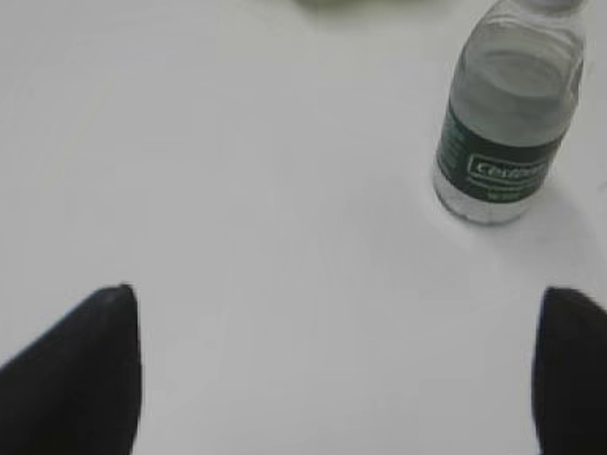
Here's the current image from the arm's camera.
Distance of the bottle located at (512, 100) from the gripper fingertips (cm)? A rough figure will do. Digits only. 25
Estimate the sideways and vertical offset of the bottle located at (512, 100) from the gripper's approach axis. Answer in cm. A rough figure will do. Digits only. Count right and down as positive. [8, 4]
